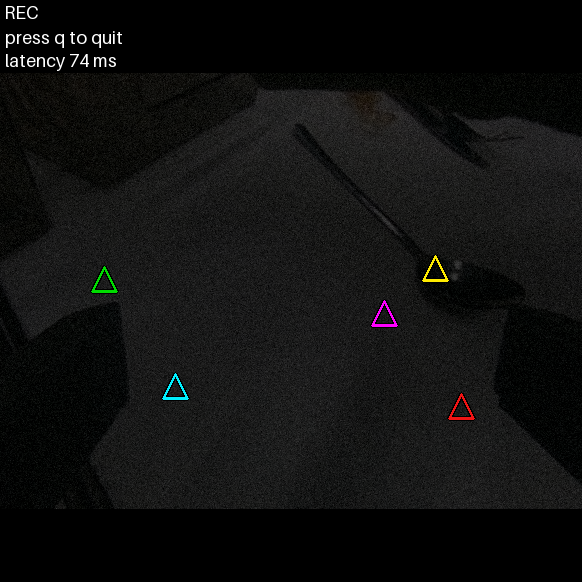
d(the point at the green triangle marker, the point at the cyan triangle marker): 62mm.
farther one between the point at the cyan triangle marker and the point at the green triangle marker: The point at the green triangle marker.
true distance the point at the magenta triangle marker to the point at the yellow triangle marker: 38mm.
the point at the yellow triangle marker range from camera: 195mm.
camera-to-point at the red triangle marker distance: 157mm.
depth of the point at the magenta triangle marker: 181mm.
